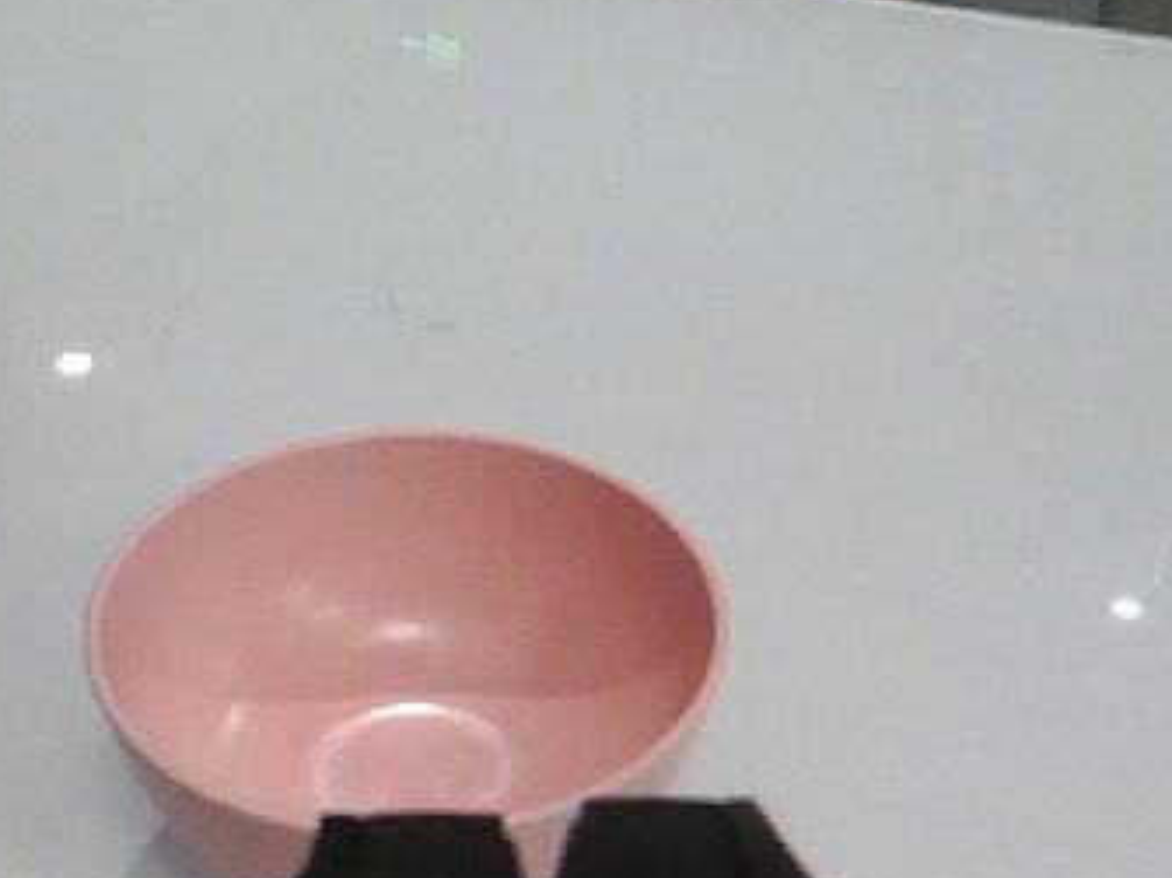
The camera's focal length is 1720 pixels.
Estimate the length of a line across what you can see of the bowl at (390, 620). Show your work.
Physical size ≈ 12.9 cm
Edge pixels: (92, 670), (722, 653)
Apparent size = sqrt((722 - 92)^2 + (670 - 653)^2) = 630 px
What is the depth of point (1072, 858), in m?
0.390
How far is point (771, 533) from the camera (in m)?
0.488
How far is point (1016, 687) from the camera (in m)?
0.436
